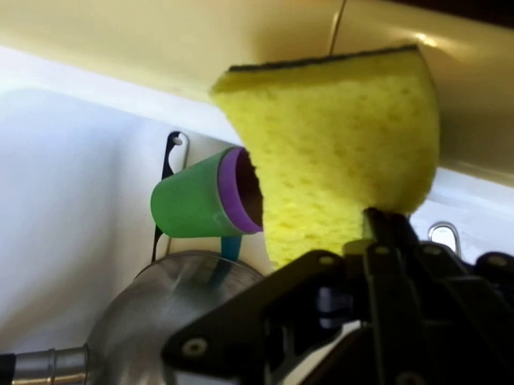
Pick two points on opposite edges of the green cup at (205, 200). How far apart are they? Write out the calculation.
Real size ≈ 6.2 cm
Opposite edges: (194, 164), (217, 237)
Size in pixels = sqrt((217 - 194)^2 + (237 - 164)^2) = 77 px
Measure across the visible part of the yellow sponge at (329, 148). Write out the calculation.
Real size ≈ 7.1 cm
Opposite edges: (254, 167), (439, 121)
Size in pixels = sqrt((439 - 254)^2 + (167 - 121)^2) = 191 px
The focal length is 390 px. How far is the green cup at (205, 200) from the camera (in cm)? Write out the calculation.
Distance from the camera = focal length * real size / size in pixels = 390 * 6.2 / 77 = 31.4 cm
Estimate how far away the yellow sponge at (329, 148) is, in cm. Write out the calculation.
Distance from the camera = focal length * real size / size in pixels = 390 * 7.1 / 191 = 14.5 cm
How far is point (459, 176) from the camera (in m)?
0.163
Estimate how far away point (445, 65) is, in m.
0.145
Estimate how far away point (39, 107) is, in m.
0.276
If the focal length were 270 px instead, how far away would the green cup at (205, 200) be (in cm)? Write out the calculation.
Distance from the camera = focal length * real size / size in pixels = 270 * 6.2 / 77 = 21.7 cm
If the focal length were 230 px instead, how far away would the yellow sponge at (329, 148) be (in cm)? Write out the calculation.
Distance from the camera = focal length * real size / size in pixels = 230 * 7.1 / 191 = 8.5 cm
